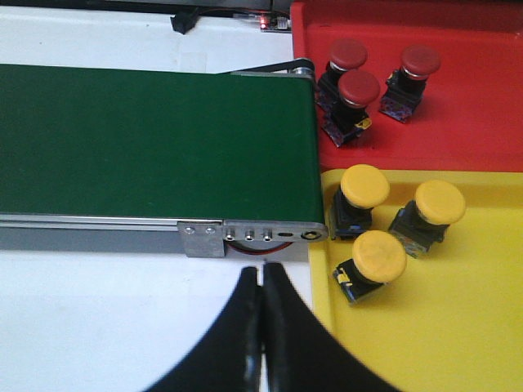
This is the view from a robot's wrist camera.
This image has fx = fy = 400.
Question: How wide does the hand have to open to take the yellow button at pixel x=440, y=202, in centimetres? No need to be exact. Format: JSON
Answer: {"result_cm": 4}

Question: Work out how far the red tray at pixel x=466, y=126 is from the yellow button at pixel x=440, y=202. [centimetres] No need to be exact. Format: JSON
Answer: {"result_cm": 18}

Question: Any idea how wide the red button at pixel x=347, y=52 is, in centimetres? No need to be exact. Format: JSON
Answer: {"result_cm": 3}

